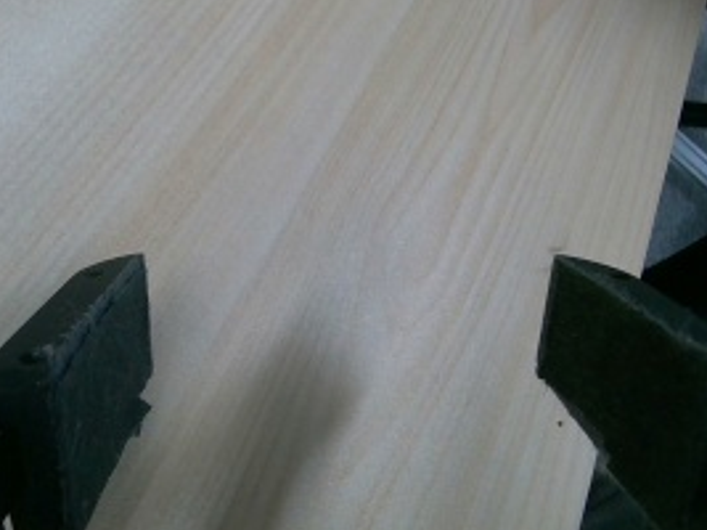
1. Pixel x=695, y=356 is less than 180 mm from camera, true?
Yes.
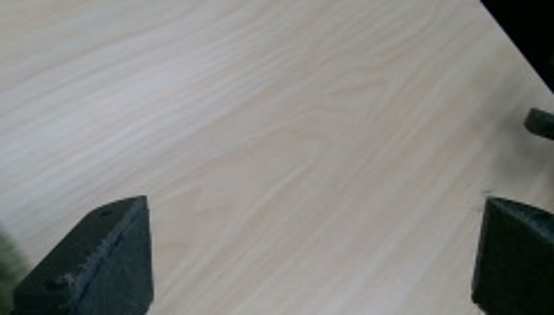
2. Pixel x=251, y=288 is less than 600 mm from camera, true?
Yes.
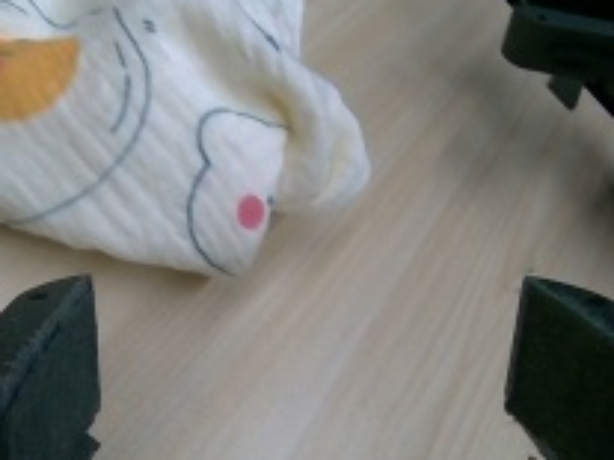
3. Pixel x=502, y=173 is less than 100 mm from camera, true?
No.
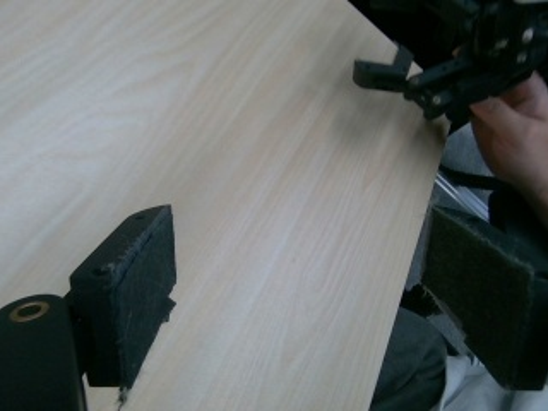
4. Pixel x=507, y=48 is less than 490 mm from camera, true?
Yes.
